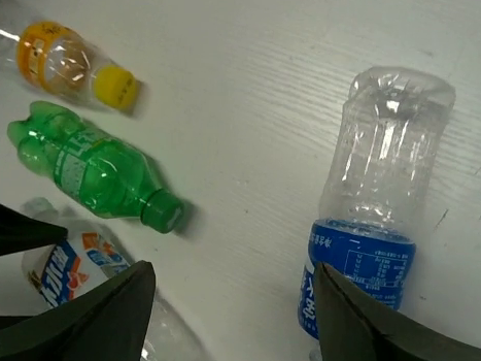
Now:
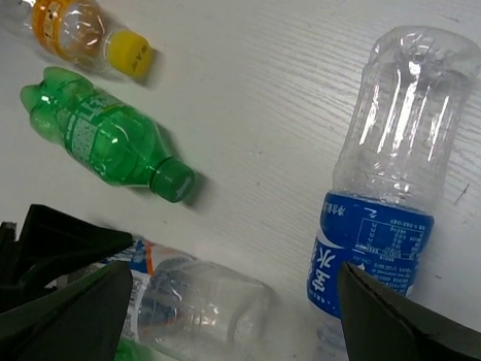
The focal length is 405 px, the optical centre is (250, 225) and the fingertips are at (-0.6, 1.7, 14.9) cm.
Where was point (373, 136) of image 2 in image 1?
[357, 164]
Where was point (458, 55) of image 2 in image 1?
[433, 92]
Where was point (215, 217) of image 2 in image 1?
[206, 244]
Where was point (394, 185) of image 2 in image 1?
[377, 212]
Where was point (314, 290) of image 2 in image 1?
[305, 318]
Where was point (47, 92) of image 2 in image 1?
[34, 126]
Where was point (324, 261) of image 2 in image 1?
[314, 291]
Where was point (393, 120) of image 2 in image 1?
[375, 149]
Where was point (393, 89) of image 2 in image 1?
[374, 122]
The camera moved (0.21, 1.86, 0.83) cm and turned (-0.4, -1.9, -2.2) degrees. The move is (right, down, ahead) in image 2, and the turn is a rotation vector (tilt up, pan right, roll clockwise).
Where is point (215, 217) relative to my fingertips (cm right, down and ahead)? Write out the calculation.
Same point in image 1: (206, 244)
Lens distortion: small
Corrected for the turn = (206, 244) rotated by (0.4, 1.9, 2.2) degrees = (219, 240)
Shift in y = 240 - 217 = 23 px
Pixels from centre = 240 - 225 = 15 px
Depth = (focal length * move down - pixels from centre * move ahead) / shift = (405 * 1.86 - 15 * 0.83) / 23 = (753.3 - 12.45) / 23 = 740.85 / 23 = 32.2 cm
Right of the camera = (x - centre x) * depth / focal length = (215 - 250) * 32.2 / 405 = -2.8 cm
Down from the camera = (y - centre y) * depth / focal length = (217 - 225) * 32.2 / 405 = -0.6 cm
From the fingertips = (right, down, depth) - fingertips = (-2.8, -0.6, 32.2) - (-0.6, 1.7, 14.9) = (-2.2, -2.3, 17.3) cm
Between the fingers? no
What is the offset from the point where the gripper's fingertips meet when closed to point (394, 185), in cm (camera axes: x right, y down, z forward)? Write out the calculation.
Same point in image 1: (377, 212)
Lens distortion: small
Corrected for the turn = (377, 212) rotated by (0.4, 1.9, 2.2) degrees = (392, 214)
Shift in y = 214 - 185 = 29 px
Pixels from centre = 214 - 225 = -11 px
Depth = (focal length * move down - pixels from centre * move ahead) / shift = (405 * 1.86 - (-11) * 0.83) / 29 = (753.3 - (-9.13)) / 29 = 762.43 / 29 = 26.3 cm
Right of the camera = (x - centre x) * depth / focal length = (394 - 250) * 26.3 / 405 = 9.4 cm
Down from the camera = (y - centre y) * depth / focal length = (185 - 225) * 26.3 / 405 = -2.6 cm
From the fingertips = (right, down, depth) - fingertips = (9.4, -2.6, 26.3) - (-0.6, 1.7, 14.9) = (10.0, -4.3, 11.4) cm
Between the fingers? no
